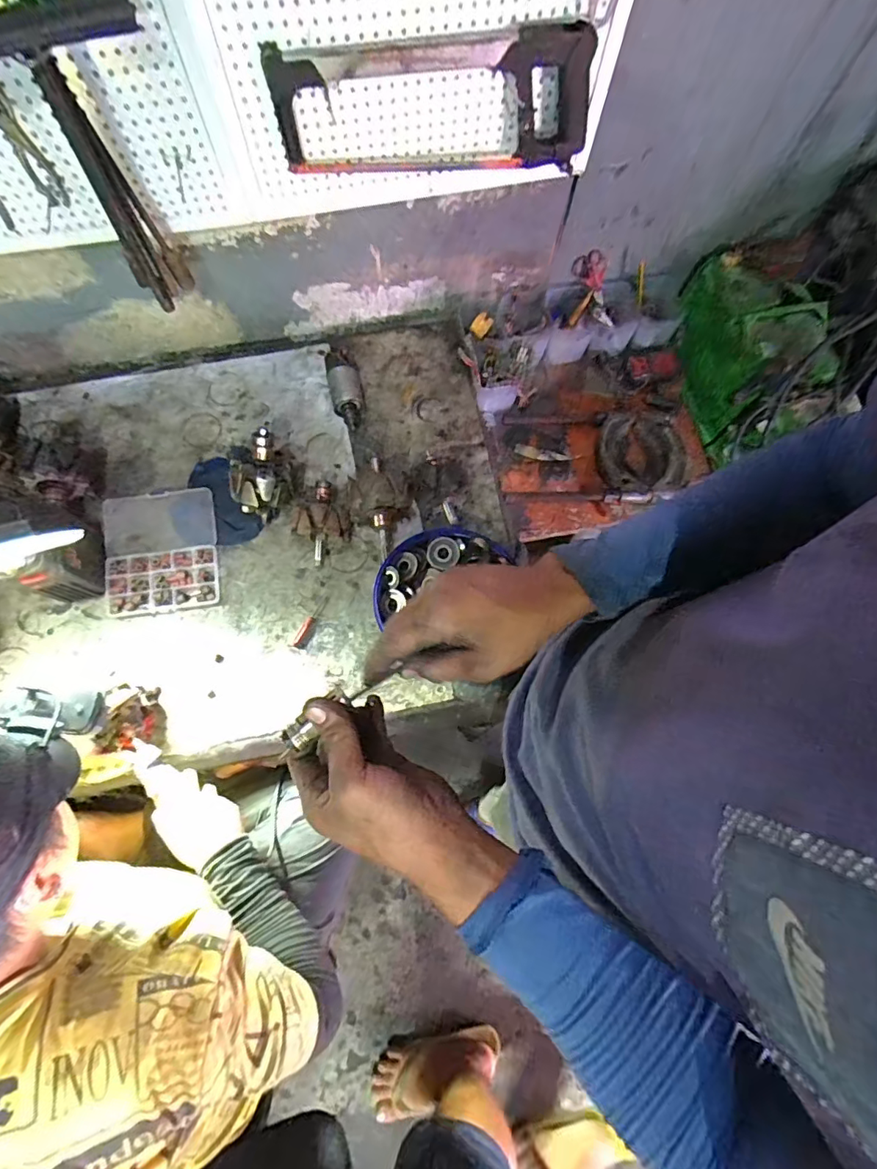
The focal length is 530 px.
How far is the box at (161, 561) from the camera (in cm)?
86.9
